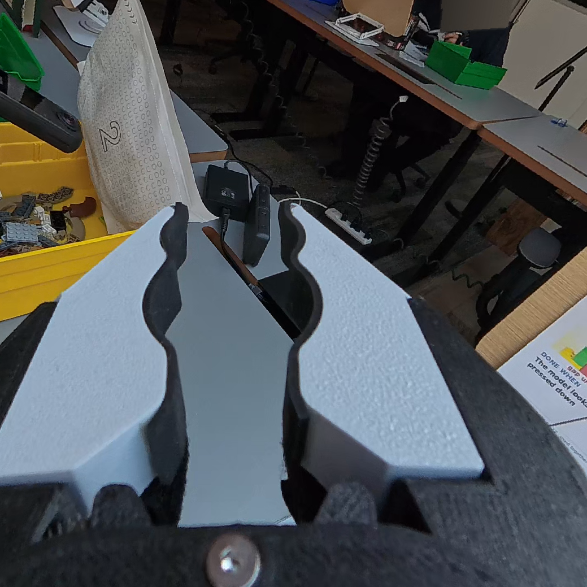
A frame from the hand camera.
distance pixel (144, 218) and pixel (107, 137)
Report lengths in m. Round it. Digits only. 0.1
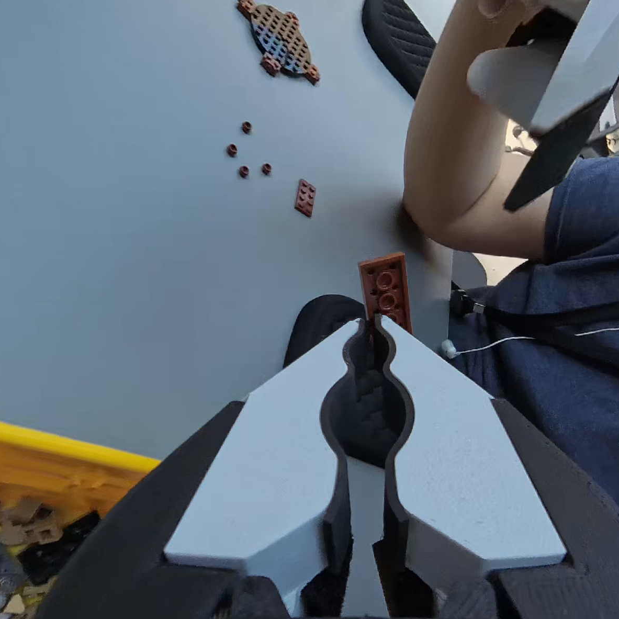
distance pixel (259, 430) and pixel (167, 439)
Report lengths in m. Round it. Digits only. 0.2
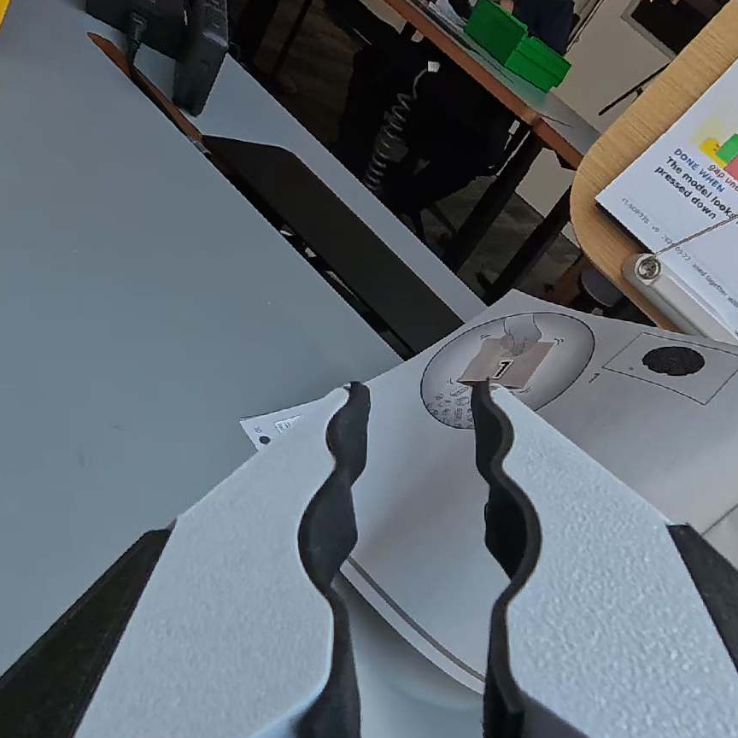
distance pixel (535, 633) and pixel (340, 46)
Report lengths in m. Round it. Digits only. 5.2
